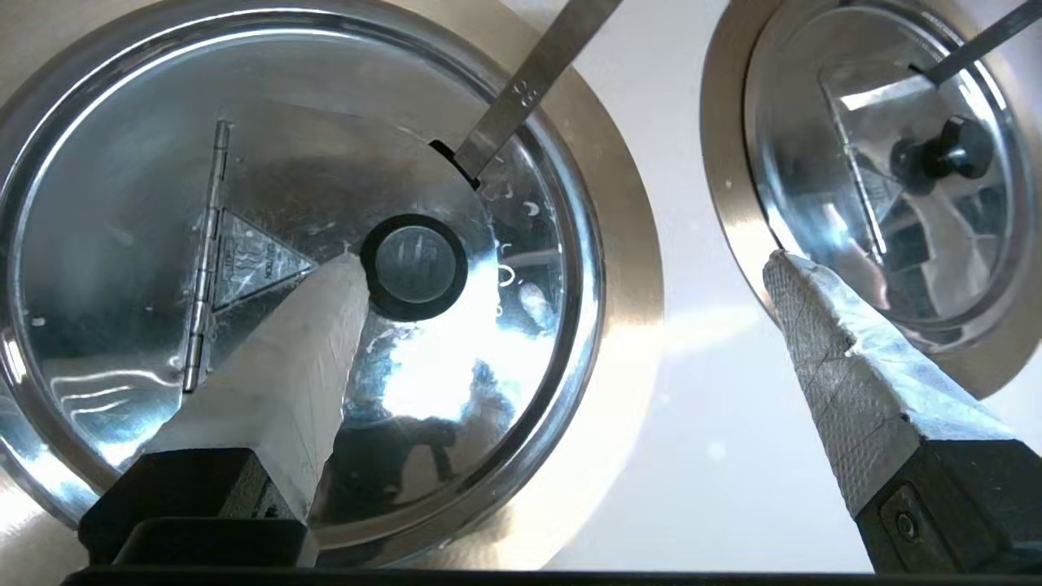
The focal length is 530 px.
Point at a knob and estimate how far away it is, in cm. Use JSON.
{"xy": [413, 266], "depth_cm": 21.7}
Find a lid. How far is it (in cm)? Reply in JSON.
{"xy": [121, 203], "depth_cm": 20.7}
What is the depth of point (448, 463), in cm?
22.9
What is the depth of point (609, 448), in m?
0.25
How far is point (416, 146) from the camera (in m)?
0.25
